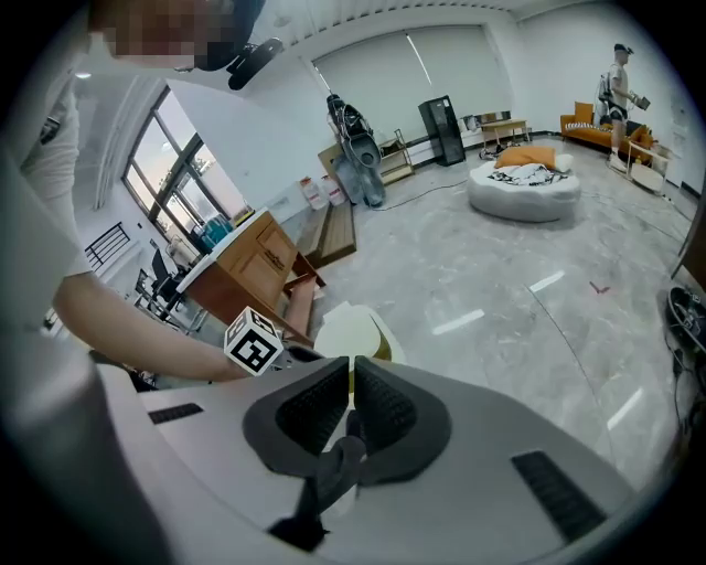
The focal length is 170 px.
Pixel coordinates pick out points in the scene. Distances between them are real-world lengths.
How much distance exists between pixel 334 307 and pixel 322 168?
105.52 inches

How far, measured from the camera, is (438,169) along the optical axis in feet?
7.310

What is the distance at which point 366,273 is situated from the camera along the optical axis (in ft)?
4.215

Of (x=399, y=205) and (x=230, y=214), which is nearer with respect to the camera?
(x=399, y=205)

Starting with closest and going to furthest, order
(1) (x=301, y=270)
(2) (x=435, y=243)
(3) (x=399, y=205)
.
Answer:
(2) (x=435, y=243) < (1) (x=301, y=270) < (3) (x=399, y=205)

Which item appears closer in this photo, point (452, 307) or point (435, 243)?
point (452, 307)

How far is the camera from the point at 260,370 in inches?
8.54

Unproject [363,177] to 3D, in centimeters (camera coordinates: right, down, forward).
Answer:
(11.6, -133.2, 198.0)

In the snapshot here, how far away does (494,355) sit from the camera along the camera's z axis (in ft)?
1.748

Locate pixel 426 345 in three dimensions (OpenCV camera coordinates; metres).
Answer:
(0.337, 0.316, 0.717)

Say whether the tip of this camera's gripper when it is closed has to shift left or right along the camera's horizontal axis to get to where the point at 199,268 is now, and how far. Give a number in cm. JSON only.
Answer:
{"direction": "left", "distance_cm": 65.8}

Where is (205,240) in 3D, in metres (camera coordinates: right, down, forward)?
(-2.661, -0.695, 2.353)

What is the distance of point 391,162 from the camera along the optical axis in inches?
102.98

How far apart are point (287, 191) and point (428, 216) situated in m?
2.587

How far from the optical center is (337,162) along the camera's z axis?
2.169 metres

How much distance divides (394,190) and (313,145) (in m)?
1.632

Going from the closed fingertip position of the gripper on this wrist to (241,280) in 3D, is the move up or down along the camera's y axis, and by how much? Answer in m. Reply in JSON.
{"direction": "up", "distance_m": 0.044}

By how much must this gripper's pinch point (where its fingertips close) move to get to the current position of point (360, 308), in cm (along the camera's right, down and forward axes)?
(2.4, 4.0, 41.1)

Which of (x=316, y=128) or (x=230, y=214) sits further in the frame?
(x=230, y=214)

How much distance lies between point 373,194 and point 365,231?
73.4 centimetres

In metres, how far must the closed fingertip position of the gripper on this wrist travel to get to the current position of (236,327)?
0.215

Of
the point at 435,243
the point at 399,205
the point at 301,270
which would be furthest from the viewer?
the point at 399,205

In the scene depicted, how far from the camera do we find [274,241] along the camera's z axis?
951mm

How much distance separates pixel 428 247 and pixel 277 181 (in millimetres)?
3019

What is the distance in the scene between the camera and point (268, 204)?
290.2 centimetres

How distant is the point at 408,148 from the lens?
246.9 centimetres

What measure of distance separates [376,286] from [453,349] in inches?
24.76
